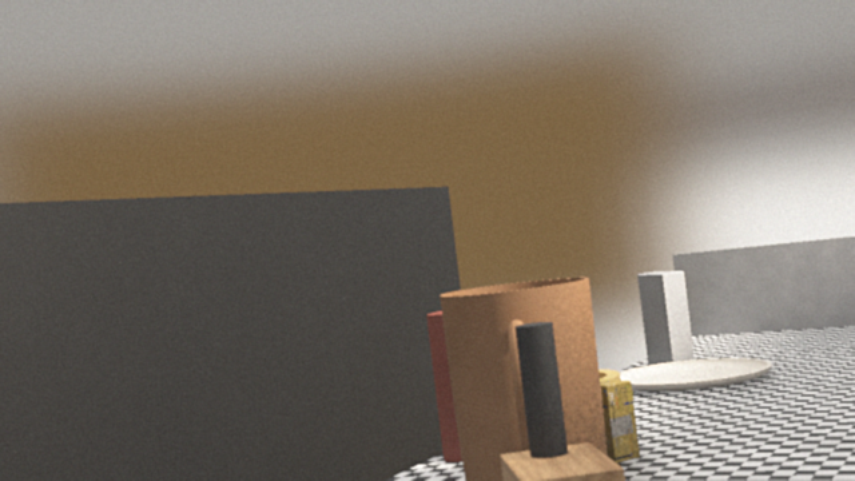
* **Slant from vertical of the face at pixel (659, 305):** 0 deg
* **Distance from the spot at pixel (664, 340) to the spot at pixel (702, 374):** 7.9 cm
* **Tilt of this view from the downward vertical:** 90 deg
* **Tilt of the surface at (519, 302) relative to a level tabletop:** 90 deg
